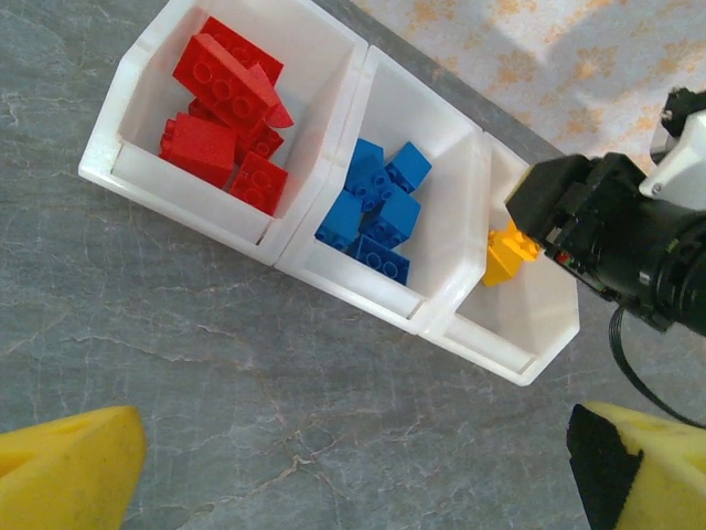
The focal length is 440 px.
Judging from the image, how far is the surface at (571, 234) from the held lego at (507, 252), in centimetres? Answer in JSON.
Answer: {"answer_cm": 15.5}
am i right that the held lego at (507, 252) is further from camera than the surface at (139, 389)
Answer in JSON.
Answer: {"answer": true}
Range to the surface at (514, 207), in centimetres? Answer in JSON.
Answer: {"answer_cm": 29.7}
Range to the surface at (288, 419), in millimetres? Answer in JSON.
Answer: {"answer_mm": 277}
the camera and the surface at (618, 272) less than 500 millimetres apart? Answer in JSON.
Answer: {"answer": true}
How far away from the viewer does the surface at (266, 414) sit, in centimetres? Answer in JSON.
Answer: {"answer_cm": 27.0}
